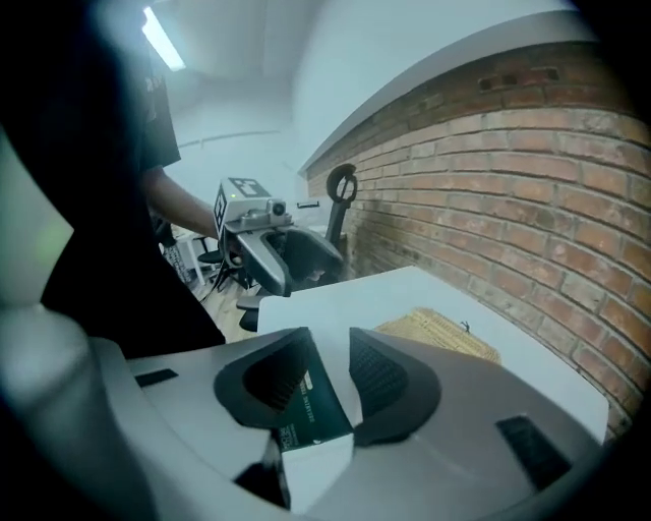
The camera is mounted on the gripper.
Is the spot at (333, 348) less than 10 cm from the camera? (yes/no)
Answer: No
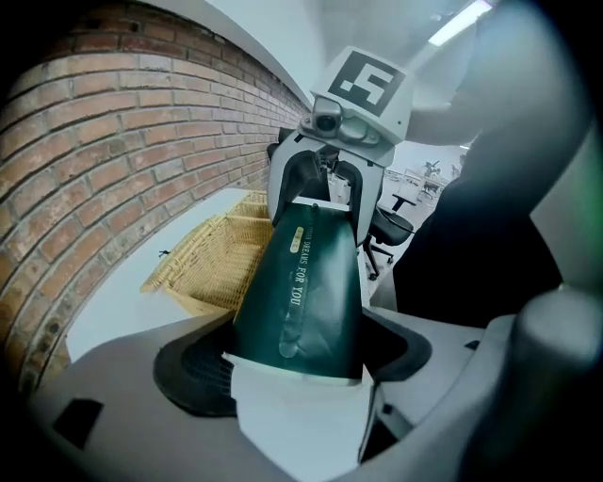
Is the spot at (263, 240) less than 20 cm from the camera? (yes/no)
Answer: No
